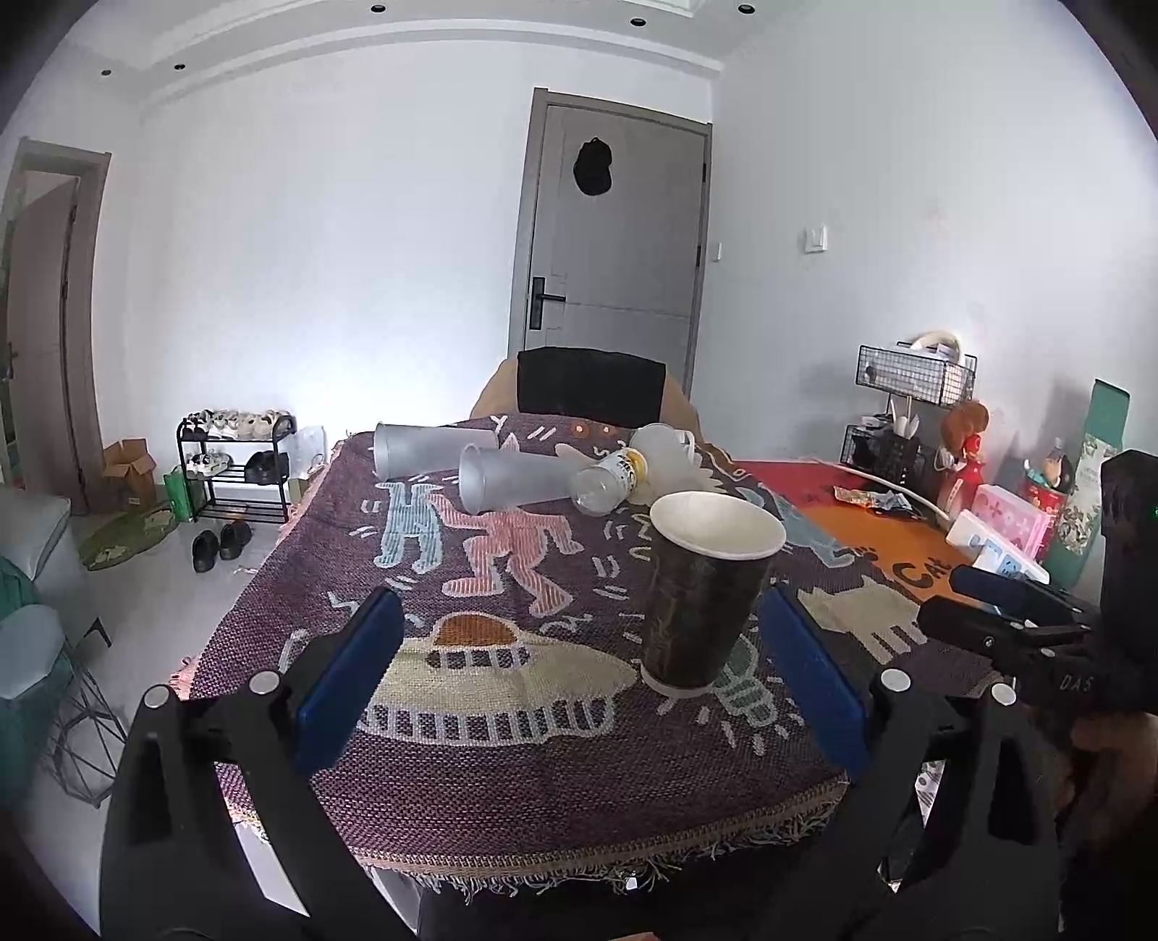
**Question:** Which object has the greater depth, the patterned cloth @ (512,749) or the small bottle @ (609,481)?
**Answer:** the small bottle

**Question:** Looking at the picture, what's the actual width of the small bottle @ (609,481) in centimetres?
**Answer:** ~5.8 cm

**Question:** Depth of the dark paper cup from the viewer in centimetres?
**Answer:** ~28.3 cm

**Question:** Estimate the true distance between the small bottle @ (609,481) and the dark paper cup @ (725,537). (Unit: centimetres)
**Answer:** ~27.1 cm

